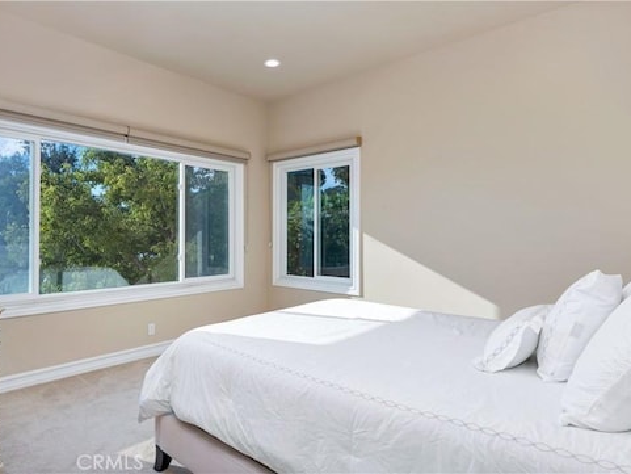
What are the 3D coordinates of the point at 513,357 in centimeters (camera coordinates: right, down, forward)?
(69, 43, 147)

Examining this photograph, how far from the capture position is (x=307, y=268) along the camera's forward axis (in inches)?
182

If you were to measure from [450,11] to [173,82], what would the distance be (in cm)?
259

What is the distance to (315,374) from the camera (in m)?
1.41

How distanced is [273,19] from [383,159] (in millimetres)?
1616

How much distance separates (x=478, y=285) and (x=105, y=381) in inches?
123

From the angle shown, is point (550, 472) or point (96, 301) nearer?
point (550, 472)

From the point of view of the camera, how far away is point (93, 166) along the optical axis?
341cm

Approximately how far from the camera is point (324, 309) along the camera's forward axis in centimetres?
259

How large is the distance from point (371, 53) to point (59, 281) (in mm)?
3364

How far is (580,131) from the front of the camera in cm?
296

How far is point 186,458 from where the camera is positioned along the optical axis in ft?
5.58

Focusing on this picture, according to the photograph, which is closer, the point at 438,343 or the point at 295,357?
the point at 295,357

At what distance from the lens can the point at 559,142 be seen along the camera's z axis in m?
3.03

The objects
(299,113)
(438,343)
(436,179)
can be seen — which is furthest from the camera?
(299,113)

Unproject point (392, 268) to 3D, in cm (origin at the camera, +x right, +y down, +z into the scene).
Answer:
(73, 30, 387)

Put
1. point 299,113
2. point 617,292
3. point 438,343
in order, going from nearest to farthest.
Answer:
point 617,292
point 438,343
point 299,113

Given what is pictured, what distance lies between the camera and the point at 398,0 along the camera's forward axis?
285cm

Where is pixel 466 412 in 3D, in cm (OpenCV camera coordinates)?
(41, 48, 113)

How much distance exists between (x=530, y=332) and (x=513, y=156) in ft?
6.90

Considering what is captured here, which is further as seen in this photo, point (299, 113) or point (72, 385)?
point (299, 113)

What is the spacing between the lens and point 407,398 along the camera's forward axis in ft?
4.00

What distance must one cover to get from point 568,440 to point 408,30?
312 centimetres
